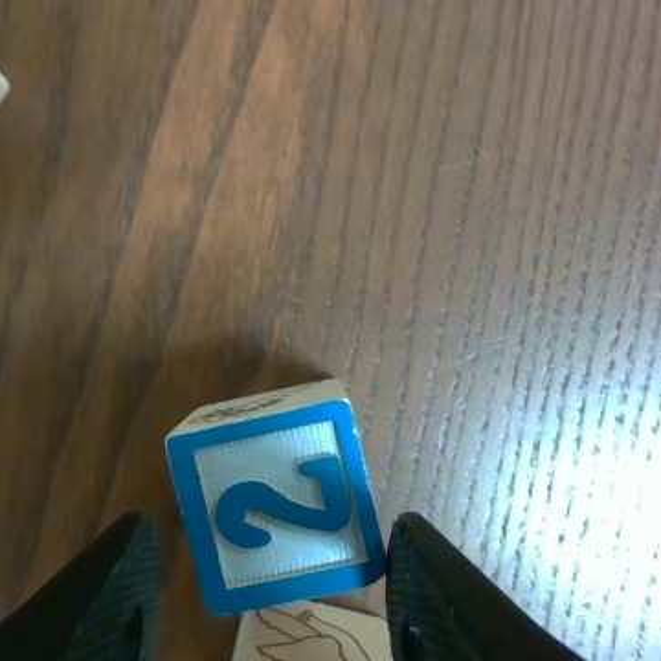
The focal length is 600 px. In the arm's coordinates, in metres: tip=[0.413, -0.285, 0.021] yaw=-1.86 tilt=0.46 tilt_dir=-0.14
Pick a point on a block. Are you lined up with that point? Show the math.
Block: at (265, 450)
Going straight down, the gripper lands at: (260, 542)
Error right in the image ≈ 0.001 m
Error up in the image ≈ 0.016 m
Image right, in the arm's axes = (cos(yaw), sin(yaw)) = (cos(-1.86), sin(-1.86)) = (-0.285, -0.958)
Image up, in the arm's axes = (-sin(yaw), cos(yaw)) = (0.958, -0.285)
Move = error right * image right + error up * image up = 0.001 * (-0.285, -0.958) + 0.016 * (0.958, -0.285) = (0.015, -0.006) m
Goal = tip + move = (0.413, -0.285) + (0.015, -0.006) = (0.428, -0.291) m
Length of the move = sqrt(0.015^2 + (-0.006)^2) = 0.016 m
Lined up (within 0.02 m)? 0.016 < 0.02, so yes
